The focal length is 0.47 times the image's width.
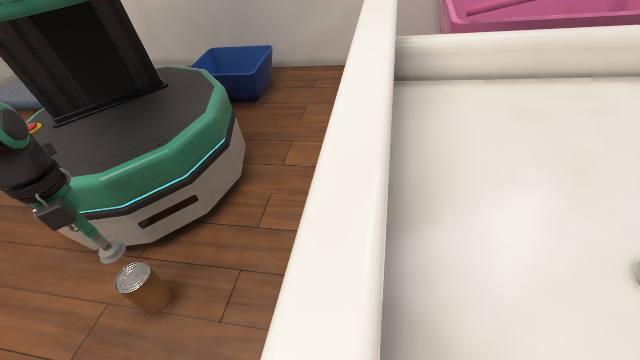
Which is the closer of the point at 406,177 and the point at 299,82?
the point at 406,177

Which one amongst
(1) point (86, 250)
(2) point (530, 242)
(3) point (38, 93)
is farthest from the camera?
(1) point (86, 250)

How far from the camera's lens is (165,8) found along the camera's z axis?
54.22 inches

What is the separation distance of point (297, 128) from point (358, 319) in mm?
997

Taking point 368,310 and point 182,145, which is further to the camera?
point 182,145

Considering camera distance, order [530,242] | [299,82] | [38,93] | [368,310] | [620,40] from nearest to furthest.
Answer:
[368,310]
[530,242]
[620,40]
[38,93]
[299,82]

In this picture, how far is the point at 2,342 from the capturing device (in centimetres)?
66.1

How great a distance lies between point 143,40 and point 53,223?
1.39 meters

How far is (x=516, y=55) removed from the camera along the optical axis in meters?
0.66

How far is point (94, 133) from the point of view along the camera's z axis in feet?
2.44

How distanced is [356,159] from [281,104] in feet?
3.52

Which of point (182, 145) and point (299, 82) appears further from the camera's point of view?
point (299, 82)

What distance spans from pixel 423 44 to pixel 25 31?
2.840ft

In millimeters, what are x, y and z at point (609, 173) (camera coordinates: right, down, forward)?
(442, -10, 474)

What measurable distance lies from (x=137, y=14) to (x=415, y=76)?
136.3cm

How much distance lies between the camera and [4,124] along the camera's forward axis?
36.9 centimetres

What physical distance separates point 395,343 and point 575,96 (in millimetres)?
618

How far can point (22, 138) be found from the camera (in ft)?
1.28

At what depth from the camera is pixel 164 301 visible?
0.66 metres

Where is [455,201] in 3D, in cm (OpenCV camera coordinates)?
(20.6, 3.3, 47.1)

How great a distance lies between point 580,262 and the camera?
0.38m

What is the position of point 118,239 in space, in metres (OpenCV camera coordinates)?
(-0.482, 0.142, 0.743)

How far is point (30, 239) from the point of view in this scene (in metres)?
0.87
